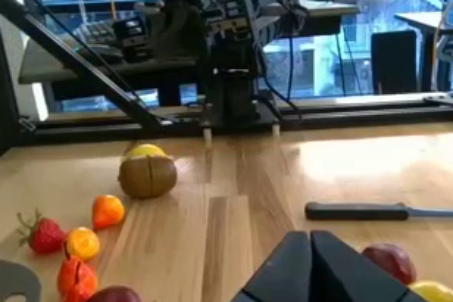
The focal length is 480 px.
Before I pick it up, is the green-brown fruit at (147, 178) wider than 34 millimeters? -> yes
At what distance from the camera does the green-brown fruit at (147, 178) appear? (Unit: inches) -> 21.3 inches
